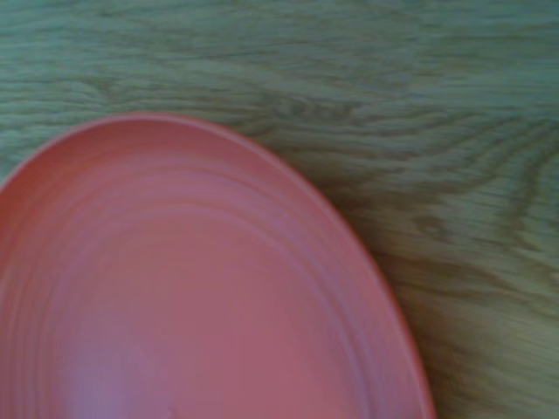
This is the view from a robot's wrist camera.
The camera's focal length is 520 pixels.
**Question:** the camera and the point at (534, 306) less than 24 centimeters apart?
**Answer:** yes

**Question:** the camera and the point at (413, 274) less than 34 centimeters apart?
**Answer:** yes

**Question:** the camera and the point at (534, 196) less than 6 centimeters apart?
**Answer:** no

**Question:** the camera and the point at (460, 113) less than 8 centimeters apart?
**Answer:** no

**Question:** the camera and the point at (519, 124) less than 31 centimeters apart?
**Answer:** yes

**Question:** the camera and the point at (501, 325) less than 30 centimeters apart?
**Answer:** yes

